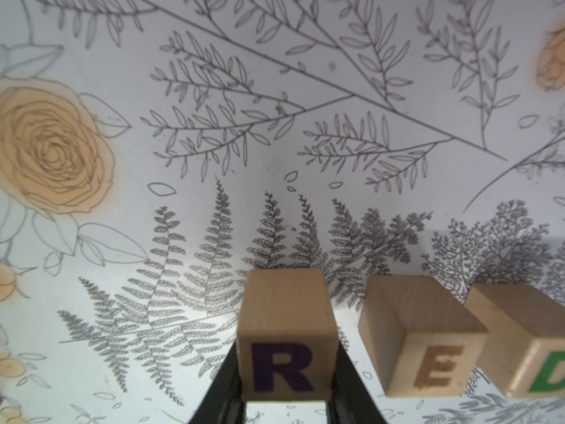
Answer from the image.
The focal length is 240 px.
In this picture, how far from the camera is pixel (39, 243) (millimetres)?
It's roughly 87 mm from the lens.
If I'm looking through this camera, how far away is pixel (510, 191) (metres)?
0.092 m.
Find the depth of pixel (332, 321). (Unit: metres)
About 0.071 m.
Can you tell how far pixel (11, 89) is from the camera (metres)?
0.071 m, roughly.
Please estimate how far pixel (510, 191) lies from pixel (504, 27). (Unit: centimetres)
Close to 5.4 cm.
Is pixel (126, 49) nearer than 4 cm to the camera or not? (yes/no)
no
